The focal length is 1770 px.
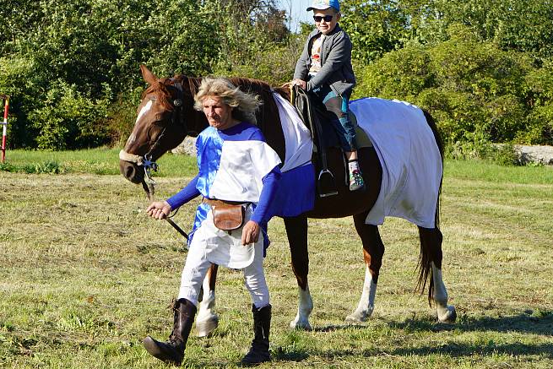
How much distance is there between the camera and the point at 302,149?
42.9 ft

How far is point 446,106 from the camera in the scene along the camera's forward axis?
167ft

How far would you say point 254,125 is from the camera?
37.5 ft

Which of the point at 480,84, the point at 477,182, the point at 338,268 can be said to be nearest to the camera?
the point at 338,268

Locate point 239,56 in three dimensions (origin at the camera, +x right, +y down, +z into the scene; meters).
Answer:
(-1.31, -4.51, 62.02)

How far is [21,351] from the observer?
36.9 feet

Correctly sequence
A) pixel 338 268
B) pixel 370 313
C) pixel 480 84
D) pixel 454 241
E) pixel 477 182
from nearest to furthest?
pixel 370 313
pixel 338 268
pixel 454 241
pixel 477 182
pixel 480 84

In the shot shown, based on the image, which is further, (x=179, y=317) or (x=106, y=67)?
(x=106, y=67)

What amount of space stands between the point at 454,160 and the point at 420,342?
3663 cm

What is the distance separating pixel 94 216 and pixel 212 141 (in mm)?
14472

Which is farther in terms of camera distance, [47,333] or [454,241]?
[454,241]

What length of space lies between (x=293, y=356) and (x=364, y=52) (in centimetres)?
4994

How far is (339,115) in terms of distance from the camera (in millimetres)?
14168

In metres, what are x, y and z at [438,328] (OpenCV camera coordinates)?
(1.33, 1.18, 14.53)

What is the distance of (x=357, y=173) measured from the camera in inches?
553

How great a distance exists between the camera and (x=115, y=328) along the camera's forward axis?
12829 millimetres

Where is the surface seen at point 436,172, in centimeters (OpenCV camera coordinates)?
(149, -11, 1645)

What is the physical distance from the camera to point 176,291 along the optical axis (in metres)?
16.2

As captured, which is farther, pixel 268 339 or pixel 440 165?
pixel 440 165

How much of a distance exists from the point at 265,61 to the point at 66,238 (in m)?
37.8

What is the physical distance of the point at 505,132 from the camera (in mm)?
52613

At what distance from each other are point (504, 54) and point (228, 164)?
140 ft

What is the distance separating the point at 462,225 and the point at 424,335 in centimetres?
1415
